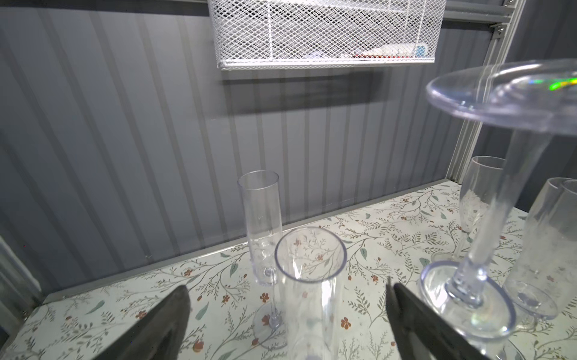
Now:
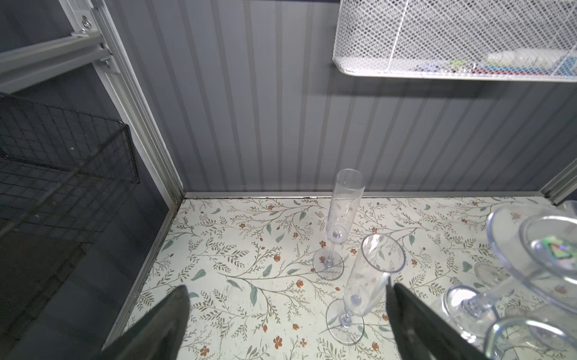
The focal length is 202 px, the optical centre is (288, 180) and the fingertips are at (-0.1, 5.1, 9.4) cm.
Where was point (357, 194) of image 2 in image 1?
[272, 197]
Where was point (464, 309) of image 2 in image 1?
[454, 297]
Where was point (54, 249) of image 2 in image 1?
out of view
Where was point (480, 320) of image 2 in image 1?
[481, 308]
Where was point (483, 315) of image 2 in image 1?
[482, 296]
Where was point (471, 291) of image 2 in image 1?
[449, 265]
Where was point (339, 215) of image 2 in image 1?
[266, 242]
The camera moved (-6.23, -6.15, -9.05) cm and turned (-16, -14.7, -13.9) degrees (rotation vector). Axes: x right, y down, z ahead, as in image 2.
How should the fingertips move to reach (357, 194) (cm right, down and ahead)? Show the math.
Same point in image 1: (272, 197)
Lens distortion: small
With the camera's turn undone = (272, 197) rotated by (16, 14.7, 13.9) degrees = (328, 142)
Parallax in y = 142 - 194 = -52 px
Pixels from centre = 142 - 180 = -38 px
Depth = (focal length · move down - pixels from centre · move ahead) / parallax = (202 · (-6.15) - (-38) · (-9.05)) / (-52) = (-1242.3 - 343.9) / (-52) = -1586.2 / (-52) = 30.5 cm
Right of the camera = (x - centre x) · depth / focal length = (357 - 288) · 30.5 / 202 = 10.4 cm
Down from the camera = (y - centre y) · depth / focal length = (194 - 180) · 30.5 / 202 = 2.1 cm
From the fingertips = (right, down, depth) - fingertips = (10.4, 2.1, 30.5) - (-0.1, 5.1, 9.4) = (10.5, -3.0, 21.1) cm
Between the fingers? no
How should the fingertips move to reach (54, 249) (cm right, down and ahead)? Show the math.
Same point in image 1: out of view, so can't triangulate
Depth ≈ 18.3 cm
Right of the camera ≈ -21.3 cm
Down from the camera ≈ 5.9 cm
From the fingertips = (right, down, depth) - fingertips = (-21.3, 5.9, 18.3) - (-0.1, 5.1, 9.4) = (-21.2, 0.8, 8.9) cm
Between the fingers? no
